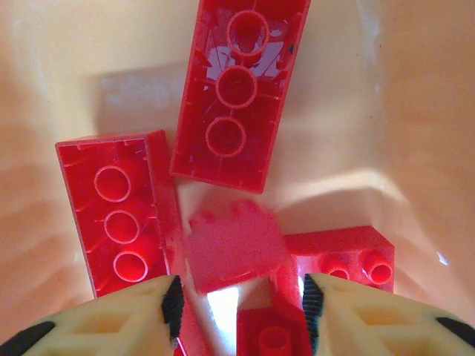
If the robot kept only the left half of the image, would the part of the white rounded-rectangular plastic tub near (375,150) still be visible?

No.

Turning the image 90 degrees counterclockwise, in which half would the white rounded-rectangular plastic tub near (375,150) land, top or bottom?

Top.

